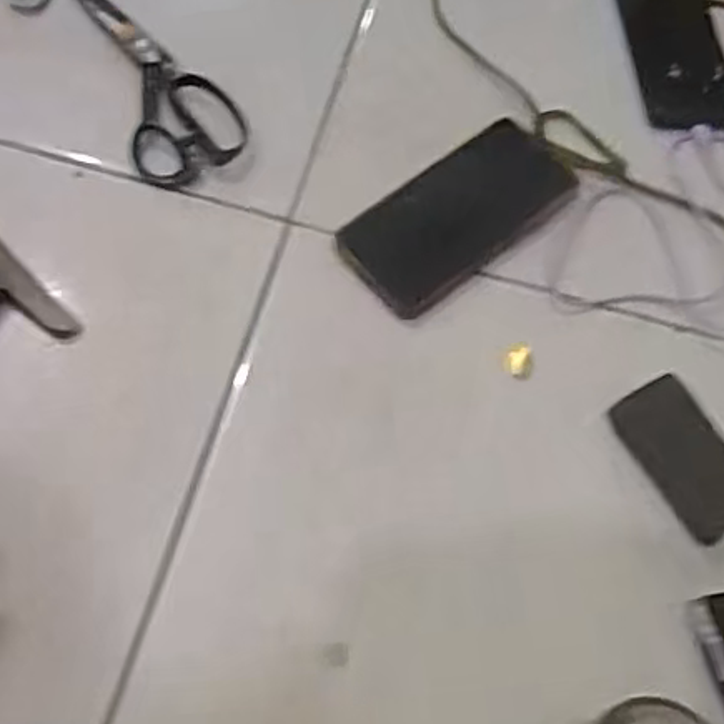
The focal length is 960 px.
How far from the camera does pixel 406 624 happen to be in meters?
0.541

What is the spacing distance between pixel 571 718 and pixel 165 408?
10.82 inches

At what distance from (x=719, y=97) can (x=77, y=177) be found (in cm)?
50.9

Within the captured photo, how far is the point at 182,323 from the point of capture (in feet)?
1.980

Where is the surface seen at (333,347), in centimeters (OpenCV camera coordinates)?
(-1.8, -1.1, 60.8)

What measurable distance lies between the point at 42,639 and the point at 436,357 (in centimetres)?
27.2

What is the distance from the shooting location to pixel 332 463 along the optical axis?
582 mm

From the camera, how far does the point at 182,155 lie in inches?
25.05

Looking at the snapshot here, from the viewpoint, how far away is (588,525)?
0.568m

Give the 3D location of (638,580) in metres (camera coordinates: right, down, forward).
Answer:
(0.151, 0.116, 0.553)

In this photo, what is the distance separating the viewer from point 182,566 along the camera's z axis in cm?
54.6

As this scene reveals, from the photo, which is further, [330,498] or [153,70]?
[153,70]

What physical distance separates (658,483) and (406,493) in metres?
0.147

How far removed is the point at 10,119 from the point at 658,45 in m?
0.514

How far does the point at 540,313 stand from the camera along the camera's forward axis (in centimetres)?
62.4

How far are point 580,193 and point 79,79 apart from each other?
364mm

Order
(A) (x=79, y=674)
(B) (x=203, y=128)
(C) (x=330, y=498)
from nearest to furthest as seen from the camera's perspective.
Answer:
(A) (x=79, y=674) → (C) (x=330, y=498) → (B) (x=203, y=128)

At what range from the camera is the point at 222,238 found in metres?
0.628

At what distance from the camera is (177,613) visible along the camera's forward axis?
536 mm

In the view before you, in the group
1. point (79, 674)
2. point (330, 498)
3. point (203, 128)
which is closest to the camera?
point (79, 674)

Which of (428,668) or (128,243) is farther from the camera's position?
(128,243)

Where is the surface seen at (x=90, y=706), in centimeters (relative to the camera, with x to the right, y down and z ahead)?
(-13.6, 16.9, 50.6)

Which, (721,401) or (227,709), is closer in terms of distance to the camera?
(227,709)
